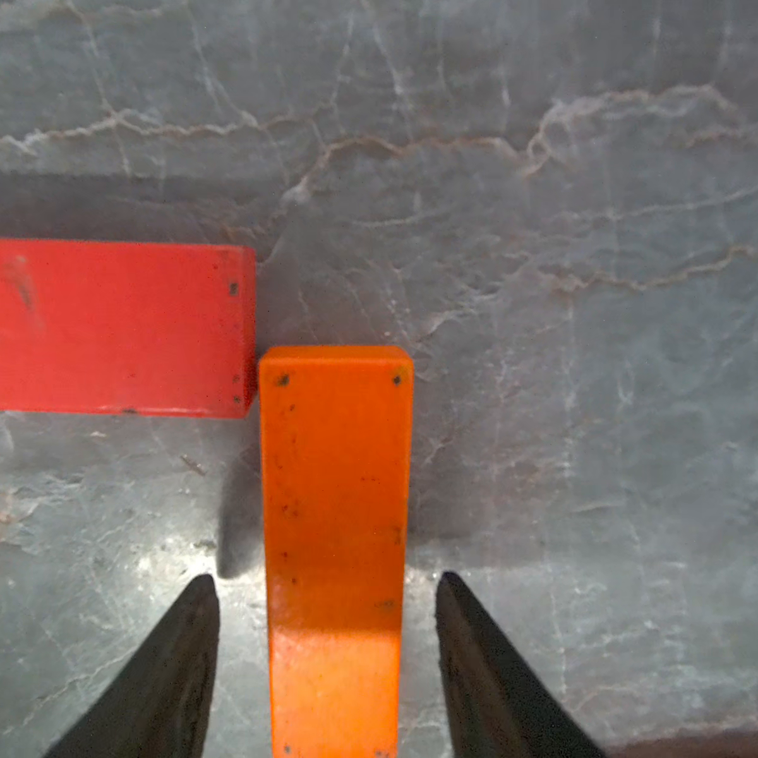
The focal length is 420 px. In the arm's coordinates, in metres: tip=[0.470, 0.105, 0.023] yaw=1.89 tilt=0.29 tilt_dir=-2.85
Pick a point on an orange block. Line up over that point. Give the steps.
Orange block: pixel (336, 611)
Spot straight below the gripper: (331, 608)
Offset right in the image: about 0.000 m
Offset up in the image: about 0.009 m
Image right, in the arm's axes = (cos(yaw), sin(yaw)) = (cos(1.89), sin(1.89)) = (-0.314, 0.949)
Image up, in the arm's axes = (-sin(yaw), cos(yaw)) = (-0.949, -0.314)
Move = offset right * image right + offset up * image up = 0.000 * (-0.314, 0.949) + 0.009 * (-0.949, -0.314) = (-0.009, -0.003) m
Target = tip + move = (0.470, 0.105) + (-0.009, -0.003) = (0.461, 0.102) m
Distance to move = sqrt((-0.009)^2 + (-0.003)^2) = 0.009 m
Already lined up (within 0.02 m)? 0.009 < 0.02, so yes
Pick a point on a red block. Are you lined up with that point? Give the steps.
Red block: pixel (50, 324)
Spot straight below the gripper: (331, 608)
Offset right in the image: about -0.053 m
Offset up in the image: about 0.060 m
Image right, in the arm's axes = (cos(yaw), sin(yaw)) = (cos(1.89), sin(1.89)) = (-0.314, 0.949)
Image up, in the arm's axes = (-sin(yaw), cos(yaw)) = (-0.949, -0.314)
Move = offset right * image right + offset up * image up = -0.053 * (-0.314, 0.949) + 0.060 * (-0.949, -0.314) = (-0.040, -0.069) m
Target = tip + move = (0.470, 0.105) + (-0.040, -0.069) = (0.430, 0.036) m
Distance to move = sqrt((-0.040)^2 + (-0.069)^2) = 0.080 m
Lined up (within 0.02 m)? 0.080 >= 0.02, so no
